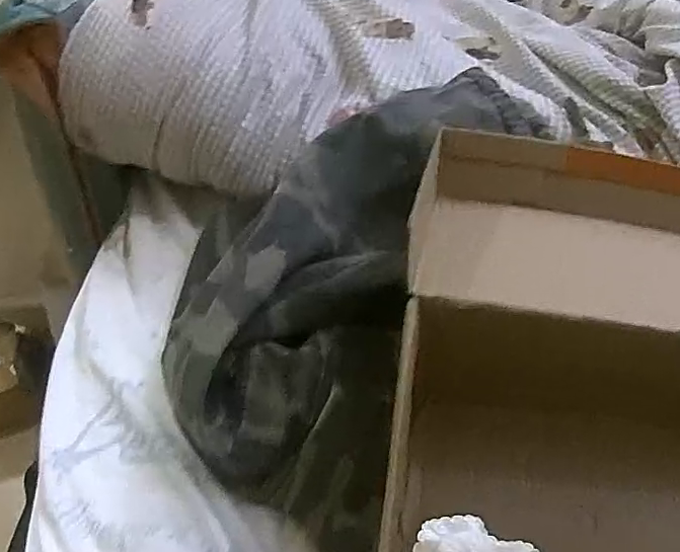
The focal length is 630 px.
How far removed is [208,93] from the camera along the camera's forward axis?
18.27 inches

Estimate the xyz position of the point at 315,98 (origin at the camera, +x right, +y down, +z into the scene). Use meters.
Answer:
(-0.024, -0.146, 0.503)

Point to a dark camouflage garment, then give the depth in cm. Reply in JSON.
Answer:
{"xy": [274, 343], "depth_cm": 36.6}

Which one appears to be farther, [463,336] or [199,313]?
[199,313]

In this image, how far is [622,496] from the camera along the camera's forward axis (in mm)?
309

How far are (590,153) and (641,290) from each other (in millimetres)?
147

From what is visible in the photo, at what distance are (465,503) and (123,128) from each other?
38.3cm

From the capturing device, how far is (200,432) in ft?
1.067

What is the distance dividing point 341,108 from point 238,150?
90 mm

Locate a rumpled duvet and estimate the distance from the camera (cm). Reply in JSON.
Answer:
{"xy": [323, 28], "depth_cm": 55.4}

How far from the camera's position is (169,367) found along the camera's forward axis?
0.369 m

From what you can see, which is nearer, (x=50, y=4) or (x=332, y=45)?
(x=50, y=4)

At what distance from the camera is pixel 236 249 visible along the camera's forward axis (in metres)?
0.386

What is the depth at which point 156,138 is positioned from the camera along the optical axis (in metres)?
0.481

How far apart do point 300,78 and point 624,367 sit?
0.355m

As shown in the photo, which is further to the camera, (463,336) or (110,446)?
(110,446)

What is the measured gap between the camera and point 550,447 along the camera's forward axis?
33.0cm

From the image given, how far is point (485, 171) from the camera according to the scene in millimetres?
419

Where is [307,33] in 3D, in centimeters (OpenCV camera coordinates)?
(-3.8, -22.0, 53.9)
